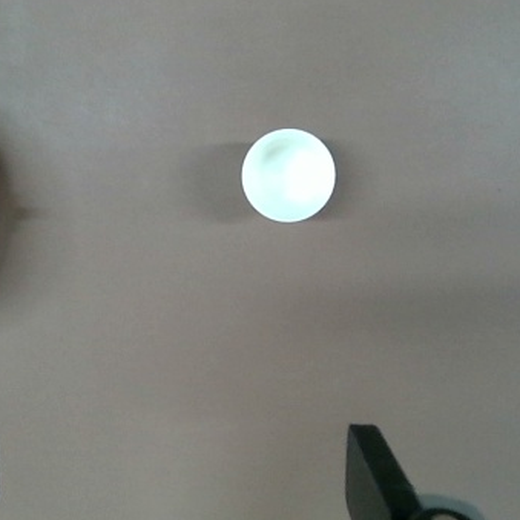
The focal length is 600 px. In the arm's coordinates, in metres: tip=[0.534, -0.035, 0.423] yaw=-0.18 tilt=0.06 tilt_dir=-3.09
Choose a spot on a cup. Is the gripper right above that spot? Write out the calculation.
Cup: at (287, 167)
Spot straight below the gripper: (225, 250)
Offset right in the image ~ 0.058 m
Offset up in the image ~ 0.080 m
Image right, in the arm's axes = (cos(yaw), sin(yaw)) = (cos(-0.18), sin(-0.18)) = (0.984, -0.179)
Image up, in the arm's axes = (-sin(yaw), cos(yaw)) = (0.179, 0.984)
Move = offset right * image right + offset up * image up = 0.058 * (0.984, -0.179) + 0.080 * (0.179, 0.984) = (0.071, 0.068) m
Goal = tip + move = (0.534, -0.035) + (0.071, 0.068) = (0.605, 0.033) m
Distance to move = sqrt(0.071**2 + 0.068**2) = 0.098 m
Lined up (within 0.02 m)? 0.098 >= 0.02, so no
